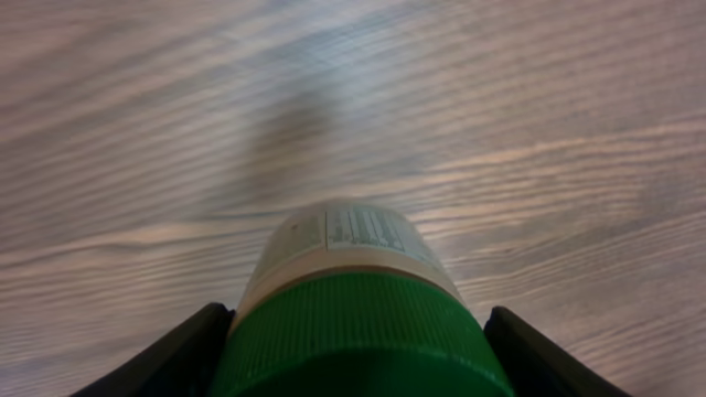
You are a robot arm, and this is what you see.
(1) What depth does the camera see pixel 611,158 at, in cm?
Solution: 25.8 cm.
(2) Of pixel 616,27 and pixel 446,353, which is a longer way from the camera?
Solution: Pixel 616,27.
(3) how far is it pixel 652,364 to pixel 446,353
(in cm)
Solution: 36.1 cm.
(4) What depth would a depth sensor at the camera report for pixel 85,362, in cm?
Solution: 24.3 cm.
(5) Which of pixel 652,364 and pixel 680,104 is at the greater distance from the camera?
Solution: Pixel 652,364.
